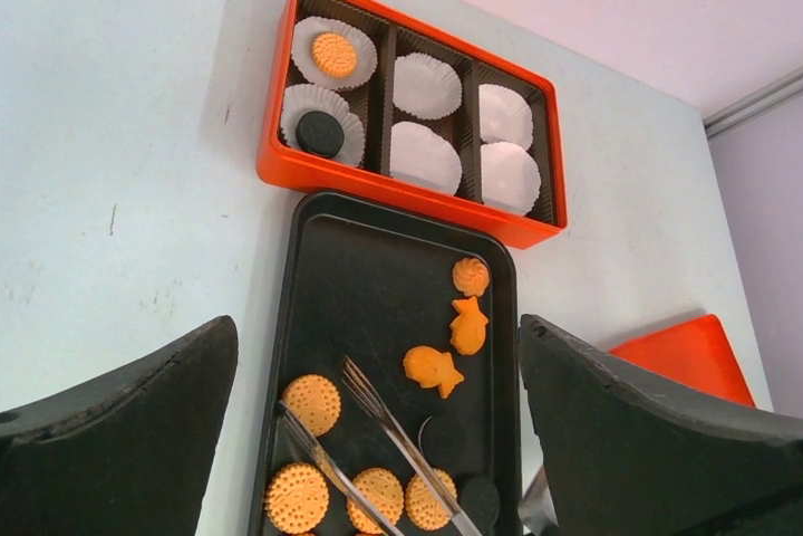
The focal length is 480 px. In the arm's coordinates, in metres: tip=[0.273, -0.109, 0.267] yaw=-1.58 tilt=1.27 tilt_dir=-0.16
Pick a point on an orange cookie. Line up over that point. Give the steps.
Orange cookie: at (298, 496)
Going straight down, the gripper lands at: (230, 399)
Error right in the image ≈ 0.055 m
Error up in the image ≈ -0.069 m
Image right, in the arm's axes = (cos(yaw), sin(yaw)) = (cos(-1.58), sin(-1.58)) = (-0.009, -1.000)
Image up, in the arm's axes = (-sin(yaw), cos(yaw)) = (1.000, -0.009)
Move = error right · image right + error up · image up = 0.055 · (-0.009, -1.000) + (-0.069) · (1.000, -0.009) = (-0.069, -0.054) m
Target = tip + move = (0.273, -0.109) + (-0.069, -0.054) = (0.204, -0.163) m
Distance to move = √((-0.069)² + (-0.054)²) = 0.088 m
Lined up before the move (within 0.02 m)? 0.088 ≥ 0.02, so no
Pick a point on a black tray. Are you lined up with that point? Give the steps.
Black tray: at (367, 293)
Going straight down, the gripper lands at: (230, 399)
Error right in the image ≈ 0.112 m
Error up in the image ≈ 0.100 m
Image right, in the arm's axes = (cos(yaw), sin(yaw)) = (cos(-1.58), sin(-1.58)) = (-0.009, -1.000)
Image up, in the arm's axes = (-sin(yaw), cos(yaw)) = (1.000, -0.009)
Move = error right · image right + error up · image up = 0.112 · (-0.009, -1.000) + 0.100 · (1.000, -0.009) = (0.099, -0.113) m
Target = tip + move = (0.273, -0.109) + (0.099, -0.113) = (0.372, -0.222) m
Distance to move = √(0.099² + (-0.113)²) = 0.150 m
Lined up (within 0.02 m)? 0.150 ≥ 0.02, so no
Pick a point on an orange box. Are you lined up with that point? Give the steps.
Orange box: at (294, 170)
Going straight down, the gripper lands at: (230, 399)
Error right in the image ≈ 0.026 m
Error up in the image ≈ 0.186 m
Image right, in the arm's axes = (cos(yaw), sin(yaw)) = (cos(-1.58), sin(-1.58)) = (-0.009, -1.000)
Image up, in the arm's axes = (-sin(yaw), cos(yaw)) = (1.000, -0.009)
Move = error right · image right + error up · image up = 0.026 · (-0.009, -1.000) + 0.186 · (1.000, -0.009) = (0.186, -0.028) m
Target = tip + move = (0.273, -0.109) + (0.186, -0.028) = (0.459, -0.137) m
Distance to move = √(0.186² + (-0.028)²) = 0.188 m
Lined up (within 0.02 m)? 0.188 ≥ 0.02, so no
